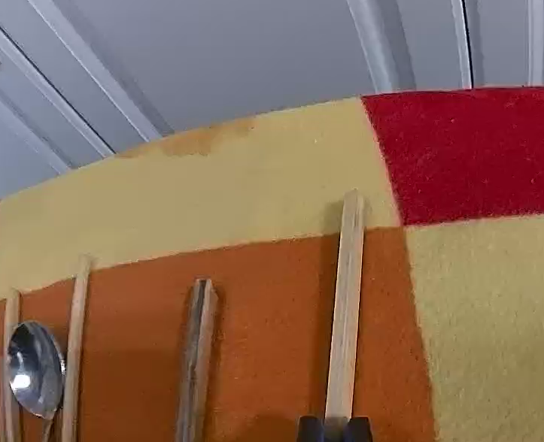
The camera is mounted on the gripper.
### I want to know how far the point at column 192, row 331 is from the camera. I need it in centimeters.
16.0 cm

### Tell me how far into the scene the point at column 251, row 419 sits, measured from the camera. I need it in centimeters.
13.8 cm

### I'd like the distance from the camera to the point at column 448, row 44. I need it in centimeters.
41.4 cm

